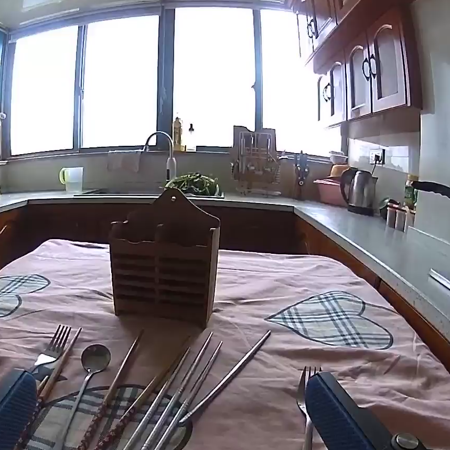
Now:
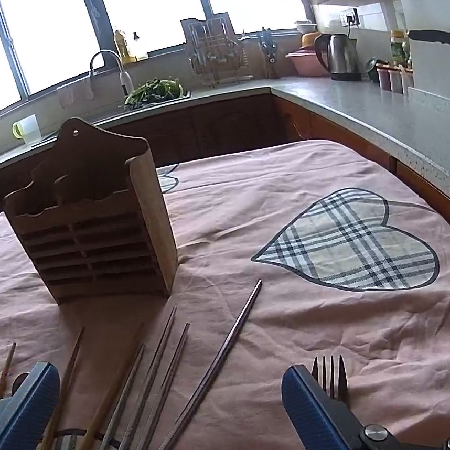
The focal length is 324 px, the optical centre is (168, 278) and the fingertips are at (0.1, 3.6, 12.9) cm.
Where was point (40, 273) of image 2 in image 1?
[111, 288]
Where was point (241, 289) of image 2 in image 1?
[256, 333]
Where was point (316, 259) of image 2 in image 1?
[308, 326]
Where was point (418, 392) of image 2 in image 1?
[367, 394]
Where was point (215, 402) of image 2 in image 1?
[239, 383]
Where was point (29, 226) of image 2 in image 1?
[124, 249]
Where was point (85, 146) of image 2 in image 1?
[178, 209]
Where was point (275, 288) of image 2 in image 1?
[279, 336]
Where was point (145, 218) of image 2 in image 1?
[210, 269]
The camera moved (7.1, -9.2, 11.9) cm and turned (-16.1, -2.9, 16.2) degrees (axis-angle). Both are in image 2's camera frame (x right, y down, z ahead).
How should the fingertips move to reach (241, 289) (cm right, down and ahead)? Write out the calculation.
Match in image 1: (256, 333)
Lens distortion: small
Without the rotation = (256, 333) rotated by (16.1, 2.9, -16.2) degrees = (273, 213)
Parallax in y = 213 - 289 = -76 px
Pixels from centre = 213 - 278 = -65 px
Depth = (focal length * move down - pixels from centre * move ahead) / parallax = (324 * (-9.2) - (-65) * 11.9) / (-76) = (-2980.8 - (-773.5)) / (-76) = -2207.3 / (-76) = 29.0 cm
Right of the camera = (x - centre x) * depth / focal length = (241 - 168) * 29.0 / 324 = 6.5 cm
Down from the camera = (y - centre y) * depth / focal length = (289 - 278) * 29.0 / 324 = 1.0 cm
Offset = (right, down, depth) - fingertips = (6.5, 1.0, 29.0) - (0.1, 3.6, 12.9) = (6.4, -2.6, 16.1) cm
Between the fingers? no
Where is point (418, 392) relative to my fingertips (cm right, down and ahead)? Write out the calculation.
Match in image 1: (367, 394)
Lens distortion: too large to triangulate
Depth by eye: about 14.9 cm
Right of the camera: about 15.7 cm
Down from the camera: about 7.1 cm
Offset = (right, down, depth) - fingertips = (15.7, 7.1, 14.9) - (0.1, 3.6, 12.9) = (15.6, 3.5, 2.0) cm
Between the fingers? no
